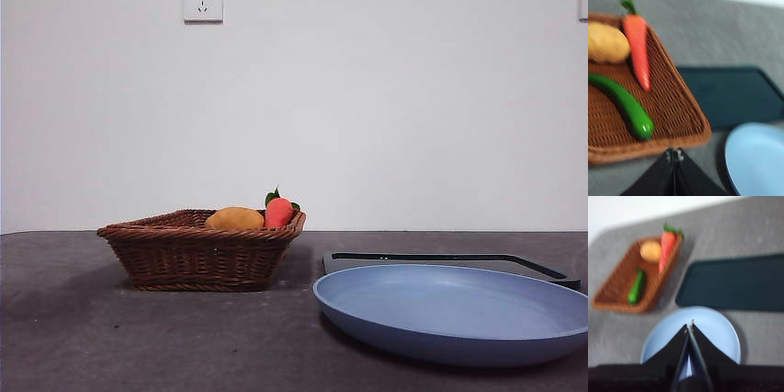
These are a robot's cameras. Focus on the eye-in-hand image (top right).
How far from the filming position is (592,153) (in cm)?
32.4

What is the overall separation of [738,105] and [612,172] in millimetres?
299

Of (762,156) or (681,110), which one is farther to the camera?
(762,156)

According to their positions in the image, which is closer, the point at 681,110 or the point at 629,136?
the point at 629,136

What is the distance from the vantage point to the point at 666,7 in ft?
2.582

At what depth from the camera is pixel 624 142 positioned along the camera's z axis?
16.11 inches

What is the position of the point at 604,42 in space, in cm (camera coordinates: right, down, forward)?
(-12.8, -8.7, 47.1)

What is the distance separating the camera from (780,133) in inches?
22.31

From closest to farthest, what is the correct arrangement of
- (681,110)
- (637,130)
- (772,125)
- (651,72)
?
(637,130)
(681,110)
(651,72)
(772,125)

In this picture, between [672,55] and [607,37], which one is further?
[672,55]

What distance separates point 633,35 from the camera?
515 millimetres

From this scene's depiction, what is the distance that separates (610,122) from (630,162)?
0.212 feet

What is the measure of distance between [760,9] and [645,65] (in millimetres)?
686

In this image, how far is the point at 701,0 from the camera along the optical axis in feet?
2.984

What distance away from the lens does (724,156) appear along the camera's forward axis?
0.472 meters

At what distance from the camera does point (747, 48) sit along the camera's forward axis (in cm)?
80.2

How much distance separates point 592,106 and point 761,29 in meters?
0.655

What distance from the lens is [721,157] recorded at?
487 mm

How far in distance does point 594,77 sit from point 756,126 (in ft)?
0.961

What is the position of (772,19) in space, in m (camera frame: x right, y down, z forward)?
(0.288, -0.265, 1.032)

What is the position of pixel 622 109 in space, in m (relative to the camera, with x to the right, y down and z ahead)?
(-0.091, 0.017, 0.430)

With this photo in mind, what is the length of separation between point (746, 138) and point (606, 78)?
0.851ft

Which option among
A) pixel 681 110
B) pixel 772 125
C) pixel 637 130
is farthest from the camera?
pixel 772 125
